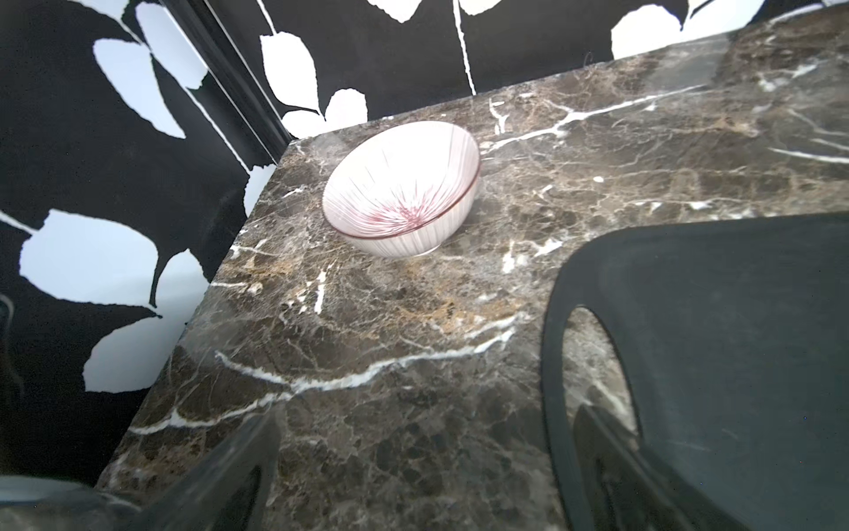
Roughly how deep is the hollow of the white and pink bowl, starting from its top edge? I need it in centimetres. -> 4.5
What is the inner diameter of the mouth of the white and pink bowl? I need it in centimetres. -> 10.7
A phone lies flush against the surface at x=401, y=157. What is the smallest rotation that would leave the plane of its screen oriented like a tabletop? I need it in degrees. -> 53
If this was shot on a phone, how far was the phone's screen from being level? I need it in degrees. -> 40
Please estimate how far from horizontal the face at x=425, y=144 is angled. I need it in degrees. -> 58
